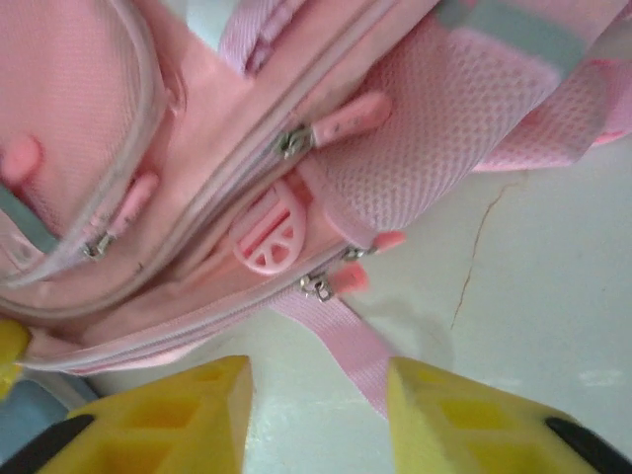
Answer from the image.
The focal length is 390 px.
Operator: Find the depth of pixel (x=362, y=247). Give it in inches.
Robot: 5.4 in.
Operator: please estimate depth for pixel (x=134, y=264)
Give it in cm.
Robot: 17.1 cm.
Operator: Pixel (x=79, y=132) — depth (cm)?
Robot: 15.6 cm.
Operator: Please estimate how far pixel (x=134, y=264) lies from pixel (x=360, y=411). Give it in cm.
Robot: 14.2 cm.
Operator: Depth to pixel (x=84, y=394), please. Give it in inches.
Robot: 10.4 in.
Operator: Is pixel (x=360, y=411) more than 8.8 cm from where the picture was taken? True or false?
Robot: True.
